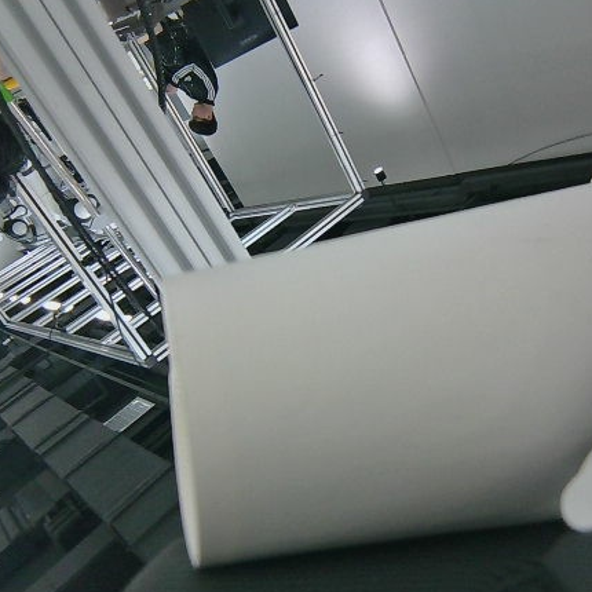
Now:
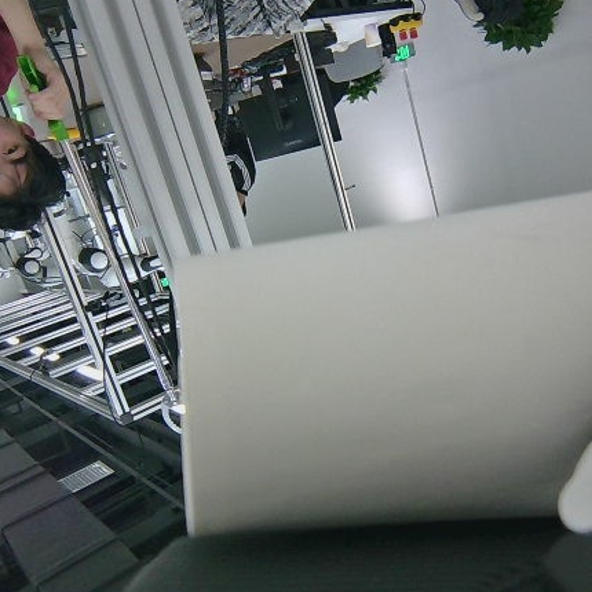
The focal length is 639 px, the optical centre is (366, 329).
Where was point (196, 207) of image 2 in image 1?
[148, 179]
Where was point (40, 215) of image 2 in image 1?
[9, 184]
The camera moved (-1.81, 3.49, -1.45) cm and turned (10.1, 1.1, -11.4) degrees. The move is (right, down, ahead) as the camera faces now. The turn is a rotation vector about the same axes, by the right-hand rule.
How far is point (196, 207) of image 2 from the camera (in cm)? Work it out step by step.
In image 1: (148, 179)
Lens distortion: small
With the camera's turn undone = (148, 179) rotated by (-10.1, -1.1, 11.4) degrees = (163, 253)
Parallax in y = 253 - 207 = 46 px
Pixels from centre = 253 - 329 = -76 px
Depth = (focal length × move down - pixels from centre × move ahead) / parallax = (639 × 3.49 - (-76) × (-1.45)) / 46 = (2230.11 - 110.2) / 46 = 2119.91 / 46 = 46.1 cm
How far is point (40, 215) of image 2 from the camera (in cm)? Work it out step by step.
In image 1: (9, 184)
Lens distortion: small
With the camera's turn undone = (9, 184) rotated by (-10.1, -1.1, 11.4) degrees = (29, 231)
Parallax in y = 231 - 215 = 16 px
Pixels from centre = 231 - 329 = -98 px
Depth = (focal length × move down - pixels from centre × move ahead) / parallax = (639 × 3.49 - (-98) × (-1.45)) / 16 = (2230.11 - 142.1) / 16 = 2088.01 / 16 = 130.5 cm
